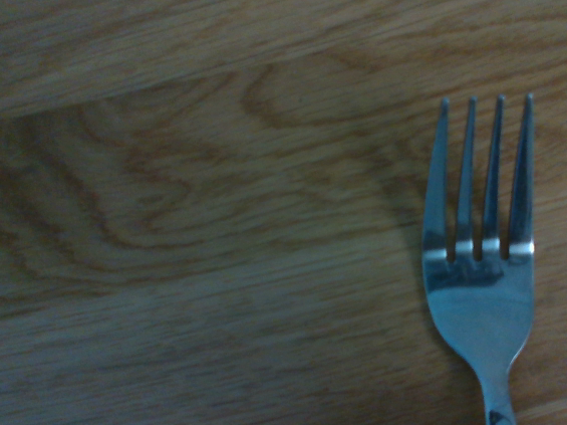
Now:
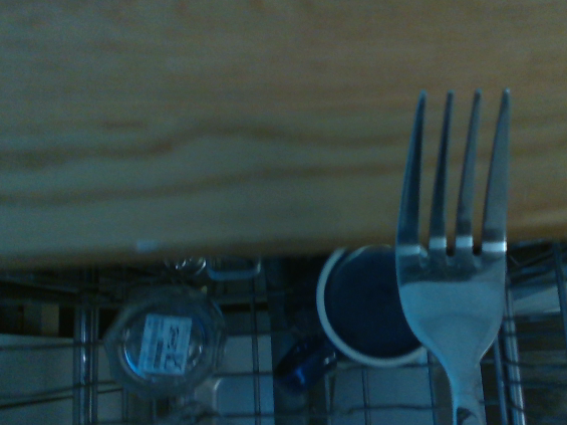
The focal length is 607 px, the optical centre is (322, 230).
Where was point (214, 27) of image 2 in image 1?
out of view
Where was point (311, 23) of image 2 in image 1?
out of view
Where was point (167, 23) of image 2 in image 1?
out of view
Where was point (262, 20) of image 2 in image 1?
out of view
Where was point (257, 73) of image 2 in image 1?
out of view
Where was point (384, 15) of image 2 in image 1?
out of view
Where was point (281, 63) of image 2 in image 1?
out of view
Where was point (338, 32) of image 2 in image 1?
out of view
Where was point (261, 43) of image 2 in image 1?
out of view
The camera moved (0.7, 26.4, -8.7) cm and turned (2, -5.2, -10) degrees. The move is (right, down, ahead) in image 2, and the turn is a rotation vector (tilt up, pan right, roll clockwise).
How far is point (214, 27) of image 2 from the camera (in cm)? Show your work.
Match in image 1: out of view, so can't triangulate
Depth by eye ≈ 21.0 cm
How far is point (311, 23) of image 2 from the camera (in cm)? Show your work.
Match in image 1: out of view, so can't triangulate
Depth by eye ≈ 20.9 cm
